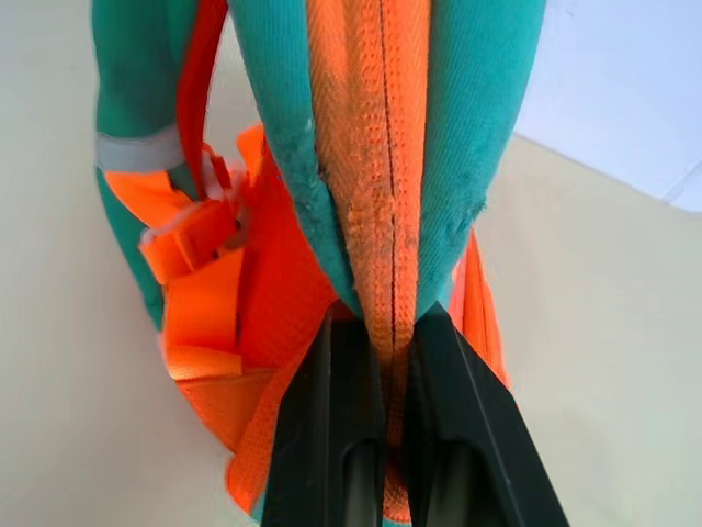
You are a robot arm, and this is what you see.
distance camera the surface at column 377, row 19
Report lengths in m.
0.063 meters.
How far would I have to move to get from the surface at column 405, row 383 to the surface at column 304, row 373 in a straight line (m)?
0.018 meters.
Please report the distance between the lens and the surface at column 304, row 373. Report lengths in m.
0.065 meters.
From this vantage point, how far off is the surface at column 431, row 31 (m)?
0.066 meters.
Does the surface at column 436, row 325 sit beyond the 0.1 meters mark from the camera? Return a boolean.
False
